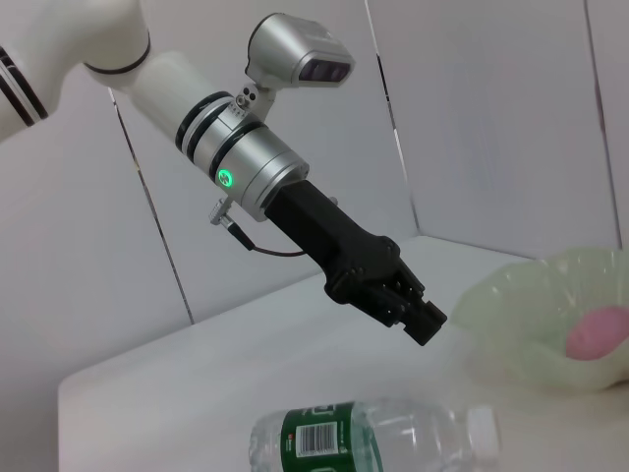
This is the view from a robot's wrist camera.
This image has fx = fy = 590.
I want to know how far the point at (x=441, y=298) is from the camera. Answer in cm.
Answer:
about 74.3 cm
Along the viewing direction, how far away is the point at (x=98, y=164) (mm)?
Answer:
about 822 mm
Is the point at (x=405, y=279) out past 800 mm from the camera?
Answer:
no
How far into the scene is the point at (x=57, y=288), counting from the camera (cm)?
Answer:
about 82.3 cm
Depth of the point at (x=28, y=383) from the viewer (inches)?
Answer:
about 32.5 in
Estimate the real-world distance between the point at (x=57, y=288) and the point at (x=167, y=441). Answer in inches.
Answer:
about 13.6 in
